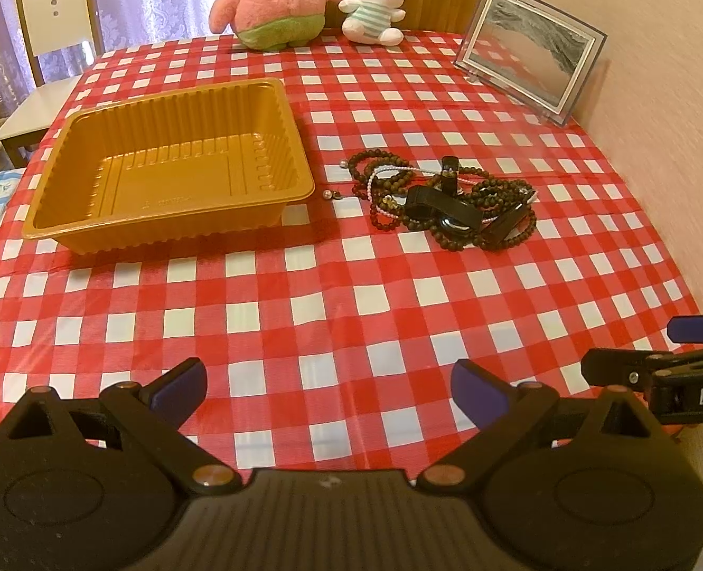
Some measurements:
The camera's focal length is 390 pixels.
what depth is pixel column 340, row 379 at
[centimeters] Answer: Approx. 29.9 cm.
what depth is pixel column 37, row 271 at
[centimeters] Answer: Approx. 31.3 cm.
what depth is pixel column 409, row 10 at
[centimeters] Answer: Approx. 65.2 cm.
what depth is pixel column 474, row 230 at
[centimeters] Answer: Approx. 37.2 cm.
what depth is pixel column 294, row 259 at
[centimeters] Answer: Approx. 35.7 cm.
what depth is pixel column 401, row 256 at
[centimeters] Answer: Approx. 36.9 cm.
